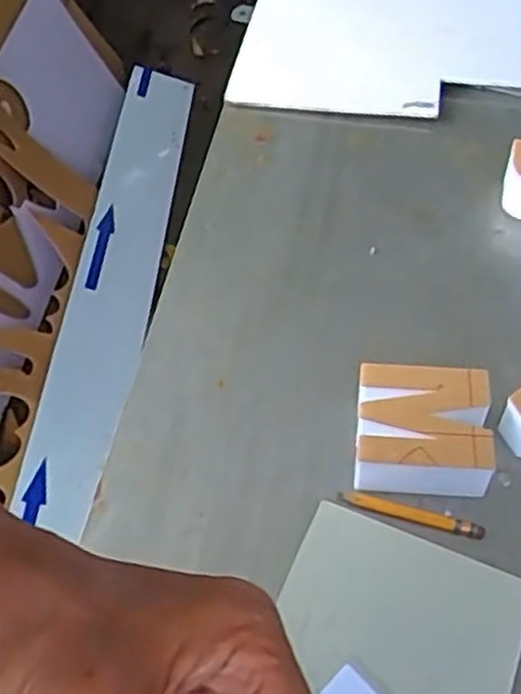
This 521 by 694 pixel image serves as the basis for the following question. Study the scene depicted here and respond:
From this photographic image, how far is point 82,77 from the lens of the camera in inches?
66.77

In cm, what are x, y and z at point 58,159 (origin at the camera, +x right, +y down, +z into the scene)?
(-41.1, -38.4, 160.6)

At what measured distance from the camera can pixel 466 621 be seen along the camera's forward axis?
45.5 centimetres

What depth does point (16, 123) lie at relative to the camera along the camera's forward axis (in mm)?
1542

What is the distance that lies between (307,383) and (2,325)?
99.6cm

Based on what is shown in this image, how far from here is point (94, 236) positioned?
1623mm

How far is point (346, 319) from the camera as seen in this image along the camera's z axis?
593 mm

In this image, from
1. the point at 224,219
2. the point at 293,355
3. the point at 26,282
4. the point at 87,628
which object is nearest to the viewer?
the point at 87,628

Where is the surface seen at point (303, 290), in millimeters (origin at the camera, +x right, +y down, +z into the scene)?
(34, -45, 614)

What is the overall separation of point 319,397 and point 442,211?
0.215 metres

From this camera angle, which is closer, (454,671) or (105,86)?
(454,671)

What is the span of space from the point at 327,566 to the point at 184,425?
14.1cm

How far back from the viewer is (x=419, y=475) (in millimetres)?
504

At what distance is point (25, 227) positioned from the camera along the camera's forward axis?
1.522m

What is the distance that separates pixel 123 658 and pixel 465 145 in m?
0.586

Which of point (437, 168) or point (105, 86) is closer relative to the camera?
point (437, 168)

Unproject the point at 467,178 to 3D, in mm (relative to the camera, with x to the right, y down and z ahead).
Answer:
(181, -147, 666)

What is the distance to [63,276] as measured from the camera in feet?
5.046

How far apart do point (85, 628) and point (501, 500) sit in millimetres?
342

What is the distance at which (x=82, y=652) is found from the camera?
0.722 feet

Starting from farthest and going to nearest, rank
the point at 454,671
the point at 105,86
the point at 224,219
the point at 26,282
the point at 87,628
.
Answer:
the point at 105,86 > the point at 26,282 > the point at 224,219 > the point at 454,671 > the point at 87,628

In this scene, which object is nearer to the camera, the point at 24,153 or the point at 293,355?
the point at 293,355

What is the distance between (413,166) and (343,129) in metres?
0.076
